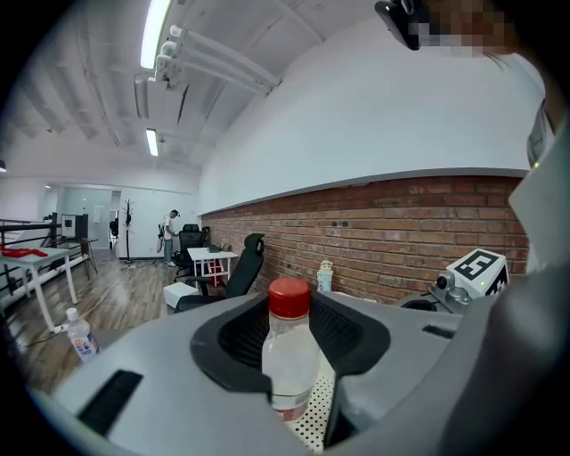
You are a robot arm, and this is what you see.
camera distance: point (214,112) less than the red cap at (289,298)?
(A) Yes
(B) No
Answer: (B)
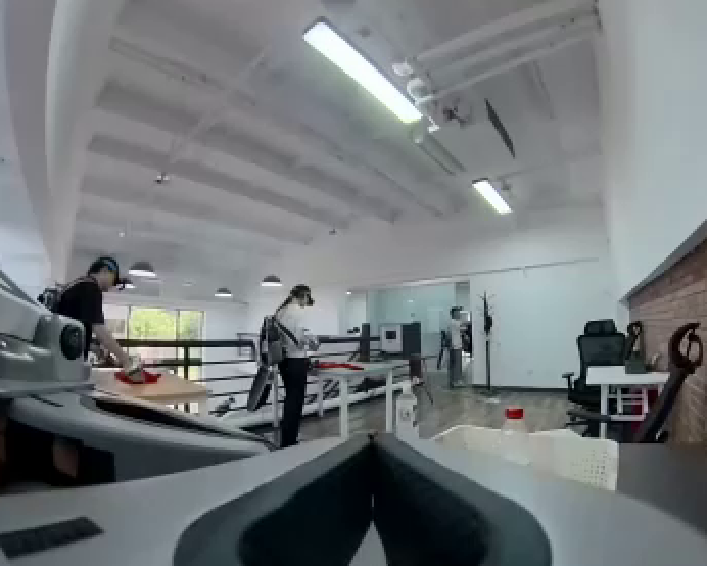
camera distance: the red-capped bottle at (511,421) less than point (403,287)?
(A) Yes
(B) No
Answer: (A)
